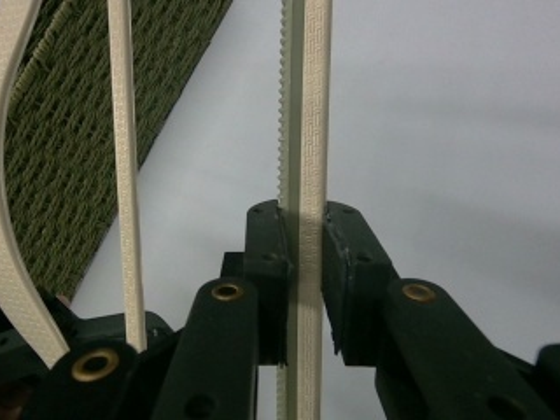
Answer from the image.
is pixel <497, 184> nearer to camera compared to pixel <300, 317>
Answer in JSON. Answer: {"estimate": false}
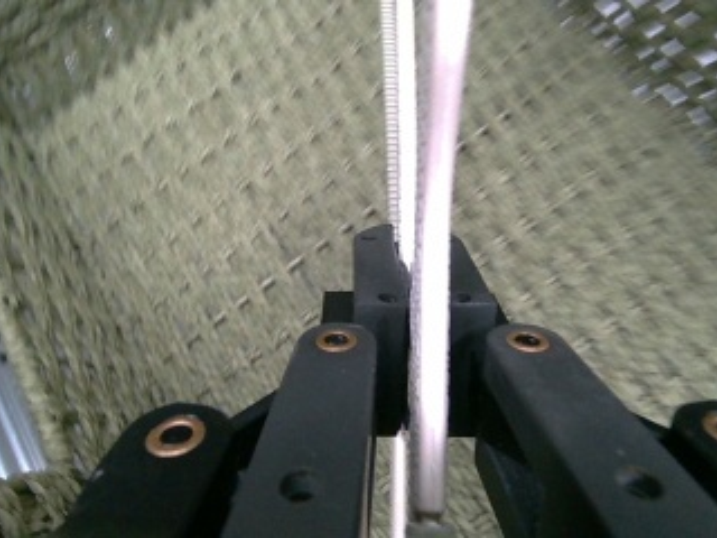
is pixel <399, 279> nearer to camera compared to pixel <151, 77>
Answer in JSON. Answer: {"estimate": true}
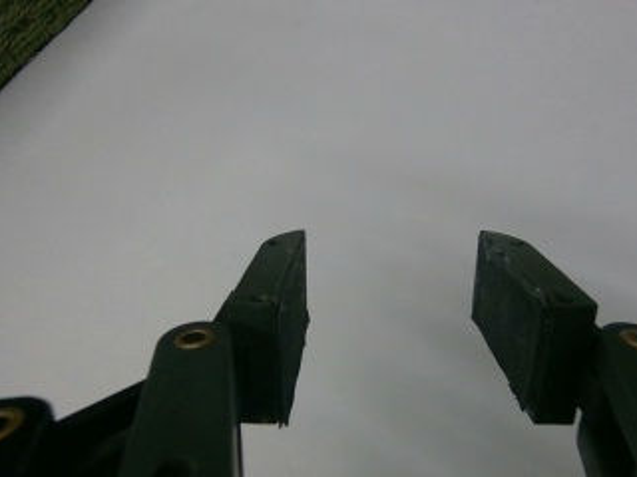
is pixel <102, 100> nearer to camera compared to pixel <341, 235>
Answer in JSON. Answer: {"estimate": false}
